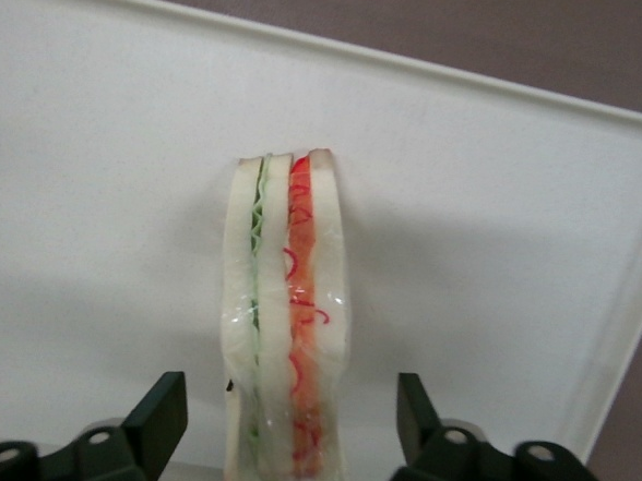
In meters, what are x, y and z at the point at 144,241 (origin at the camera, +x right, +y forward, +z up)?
(-0.090, 0.217, -0.001)

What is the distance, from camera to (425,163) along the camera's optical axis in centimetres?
20.9

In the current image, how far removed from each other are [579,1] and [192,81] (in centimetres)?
18.1

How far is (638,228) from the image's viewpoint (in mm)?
219

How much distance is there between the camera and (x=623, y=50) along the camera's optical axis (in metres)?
0.199

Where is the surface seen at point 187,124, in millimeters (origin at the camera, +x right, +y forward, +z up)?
(-64, 204, 55)

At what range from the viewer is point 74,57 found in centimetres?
19.6

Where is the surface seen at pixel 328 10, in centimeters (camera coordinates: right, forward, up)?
(0.3, 19.3, 10.4)

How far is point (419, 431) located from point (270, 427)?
0.052 meters

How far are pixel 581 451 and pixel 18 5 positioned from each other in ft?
1.243

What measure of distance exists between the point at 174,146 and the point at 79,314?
105 mm

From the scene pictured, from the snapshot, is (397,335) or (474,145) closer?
(474,145)

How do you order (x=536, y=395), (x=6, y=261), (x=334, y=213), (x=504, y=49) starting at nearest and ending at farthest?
(x=334, y=213), (x=504, y=49), (x=6, y=261), (x=536, y=395)

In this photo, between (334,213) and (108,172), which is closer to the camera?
(334,213)

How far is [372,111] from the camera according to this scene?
0.203 metres

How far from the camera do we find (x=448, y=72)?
199 mm

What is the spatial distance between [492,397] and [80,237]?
243mm

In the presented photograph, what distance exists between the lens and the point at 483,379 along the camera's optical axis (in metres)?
0.239

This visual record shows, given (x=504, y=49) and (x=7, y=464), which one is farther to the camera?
(x=504, y=49)

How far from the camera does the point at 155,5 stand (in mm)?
191

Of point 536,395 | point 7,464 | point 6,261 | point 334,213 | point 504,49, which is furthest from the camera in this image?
point 536,395

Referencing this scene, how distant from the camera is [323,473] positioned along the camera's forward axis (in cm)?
14.0

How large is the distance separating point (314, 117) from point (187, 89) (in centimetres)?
6.1
